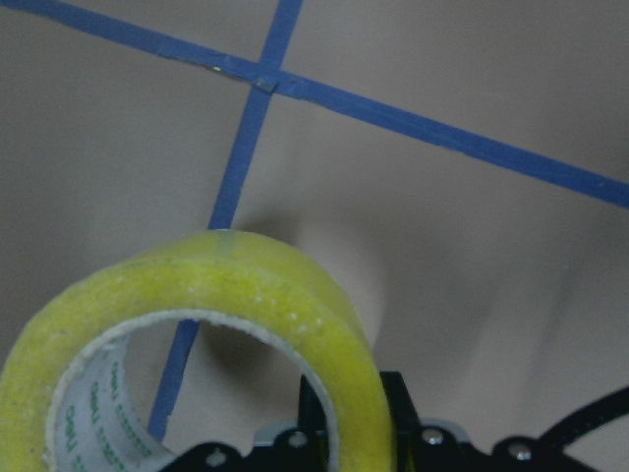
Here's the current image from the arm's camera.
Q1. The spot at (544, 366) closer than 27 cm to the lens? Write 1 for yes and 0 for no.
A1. 1

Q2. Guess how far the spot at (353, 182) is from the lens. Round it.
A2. It's 20 cm away.

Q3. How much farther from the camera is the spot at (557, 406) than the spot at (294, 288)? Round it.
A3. 9 cm.

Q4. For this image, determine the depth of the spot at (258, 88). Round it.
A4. 20 cm.

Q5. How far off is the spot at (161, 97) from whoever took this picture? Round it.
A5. It's 21 cm away.

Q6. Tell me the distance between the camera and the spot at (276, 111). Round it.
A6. Roughly 20 cm from the viewpoint.

